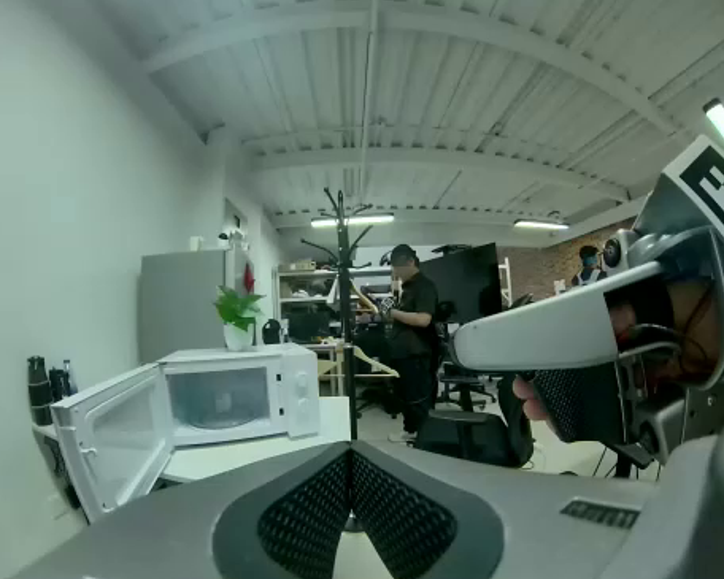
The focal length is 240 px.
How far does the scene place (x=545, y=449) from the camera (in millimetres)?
1389

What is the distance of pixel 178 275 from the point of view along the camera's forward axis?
41.01 inches

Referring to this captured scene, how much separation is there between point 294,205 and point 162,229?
2.636 metres

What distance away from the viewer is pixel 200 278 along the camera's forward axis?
106.4 centimetres

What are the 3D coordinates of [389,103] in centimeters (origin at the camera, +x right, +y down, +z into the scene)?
(25.2, -165.5, 189.2)

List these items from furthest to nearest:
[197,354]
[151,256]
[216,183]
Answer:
[216,183], [151,256], [197,354]

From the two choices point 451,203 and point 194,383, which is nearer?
point 194,383

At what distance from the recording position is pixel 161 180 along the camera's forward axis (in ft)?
4.072

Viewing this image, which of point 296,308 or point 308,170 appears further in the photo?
point 296,308

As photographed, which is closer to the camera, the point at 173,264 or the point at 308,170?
the point at 173,264

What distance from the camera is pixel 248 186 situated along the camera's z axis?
2.295 meters

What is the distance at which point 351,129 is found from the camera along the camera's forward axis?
2.178 m

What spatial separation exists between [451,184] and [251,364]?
3543 millimetres

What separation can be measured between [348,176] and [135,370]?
3126mm

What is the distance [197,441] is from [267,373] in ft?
0.926

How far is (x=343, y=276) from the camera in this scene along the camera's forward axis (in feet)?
3.646

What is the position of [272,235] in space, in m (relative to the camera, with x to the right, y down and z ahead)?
(-1.492, -0.930, 3.880)

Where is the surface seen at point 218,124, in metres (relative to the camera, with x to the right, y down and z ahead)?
(-1.287, -1.564, 1.820)

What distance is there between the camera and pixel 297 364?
618 millimetres

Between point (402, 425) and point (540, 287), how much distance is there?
4.371 m

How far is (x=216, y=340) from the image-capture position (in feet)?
3.426

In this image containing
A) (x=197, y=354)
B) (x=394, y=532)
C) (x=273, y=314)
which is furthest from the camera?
(x=273, y=314)

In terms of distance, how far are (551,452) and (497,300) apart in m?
1.344
